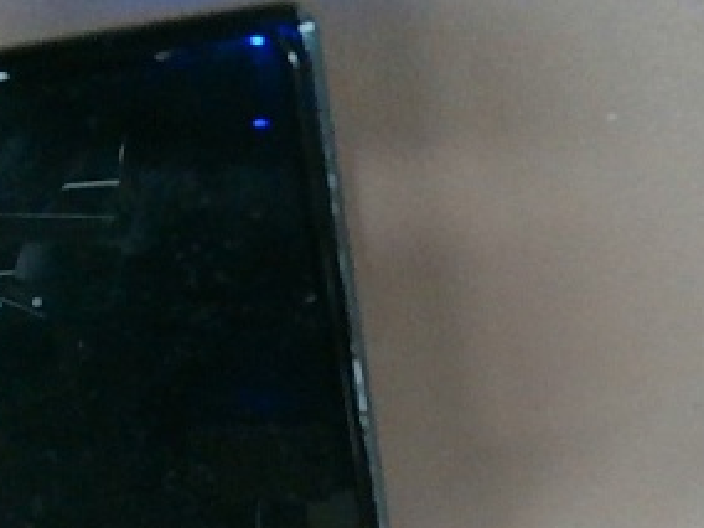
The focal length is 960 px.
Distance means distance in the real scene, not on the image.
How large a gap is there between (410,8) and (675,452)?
77mm

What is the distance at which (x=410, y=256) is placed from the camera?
0.133 m

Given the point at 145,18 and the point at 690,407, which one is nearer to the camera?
the point at 145,18

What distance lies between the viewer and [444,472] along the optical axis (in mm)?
144

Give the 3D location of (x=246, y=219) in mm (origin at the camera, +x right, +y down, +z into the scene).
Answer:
(-13, -5, 117)

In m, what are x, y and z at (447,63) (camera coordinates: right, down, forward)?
(0.012, -0.025, 0.125)

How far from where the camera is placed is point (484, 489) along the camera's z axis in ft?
0.476

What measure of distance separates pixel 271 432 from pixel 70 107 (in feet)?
0.156

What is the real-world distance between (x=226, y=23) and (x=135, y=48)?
11mm

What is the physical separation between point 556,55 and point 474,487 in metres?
0.063

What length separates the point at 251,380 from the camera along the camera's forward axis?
124 mm

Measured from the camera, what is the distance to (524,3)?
0.404ft

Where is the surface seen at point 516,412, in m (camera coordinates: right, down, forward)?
(0.024, 0.022, 0.141)

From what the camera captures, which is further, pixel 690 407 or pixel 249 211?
pixel 690 407

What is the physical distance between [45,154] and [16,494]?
0.155 ft

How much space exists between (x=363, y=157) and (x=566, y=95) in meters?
0.027

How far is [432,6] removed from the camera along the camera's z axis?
0.122 meters

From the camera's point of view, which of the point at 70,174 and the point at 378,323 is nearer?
the point at 70,174

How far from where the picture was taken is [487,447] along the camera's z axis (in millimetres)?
143

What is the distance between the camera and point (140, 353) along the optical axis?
12.2cm

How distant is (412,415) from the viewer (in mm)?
140
